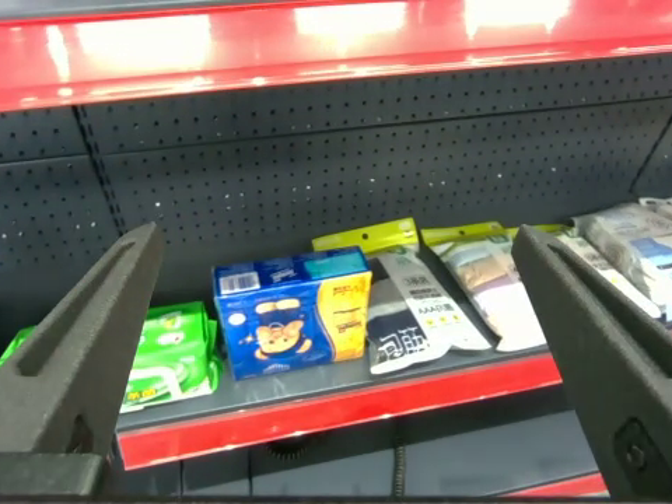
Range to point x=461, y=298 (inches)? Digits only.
24.8
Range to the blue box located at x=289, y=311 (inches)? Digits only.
18.7
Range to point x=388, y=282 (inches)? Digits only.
24.0
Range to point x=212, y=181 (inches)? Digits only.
23.5
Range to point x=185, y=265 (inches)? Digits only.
26.7
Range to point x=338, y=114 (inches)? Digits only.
23.0
